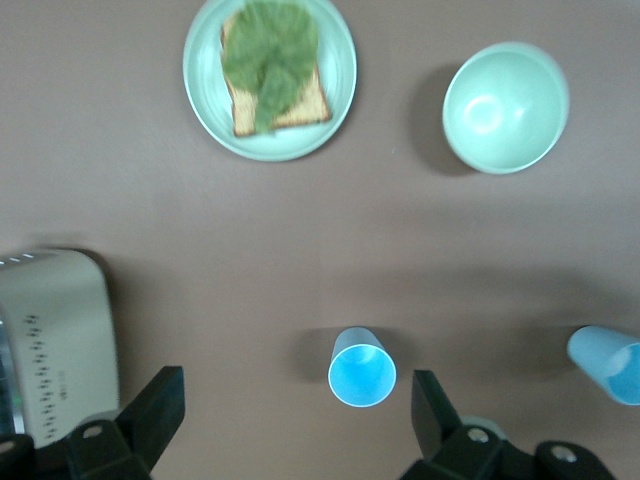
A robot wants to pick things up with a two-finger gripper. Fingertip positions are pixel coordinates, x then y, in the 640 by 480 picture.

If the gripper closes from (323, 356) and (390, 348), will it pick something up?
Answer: Yes

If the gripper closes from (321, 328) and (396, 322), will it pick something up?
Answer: No

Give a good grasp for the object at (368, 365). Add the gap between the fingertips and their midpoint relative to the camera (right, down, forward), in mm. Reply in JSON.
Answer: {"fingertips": [[323, 359], [391, 345]], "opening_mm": 90, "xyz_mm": [44, 140, 501]}

